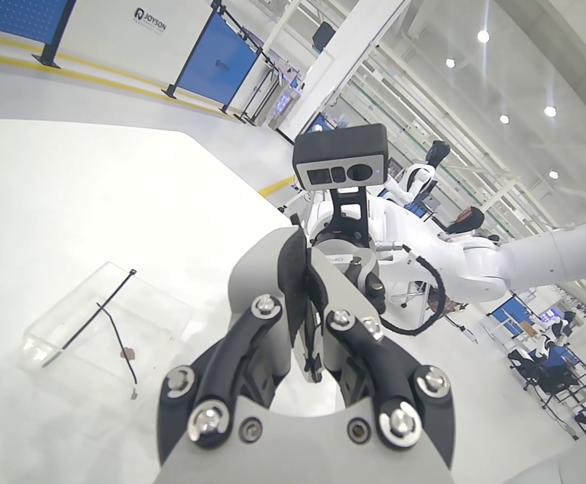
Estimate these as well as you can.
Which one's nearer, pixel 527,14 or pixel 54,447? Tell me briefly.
Pretty sure it's pixel 54,447.
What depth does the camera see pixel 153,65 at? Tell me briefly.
The depth is 2.659 m.
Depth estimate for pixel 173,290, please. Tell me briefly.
Depth: 0.312 m.
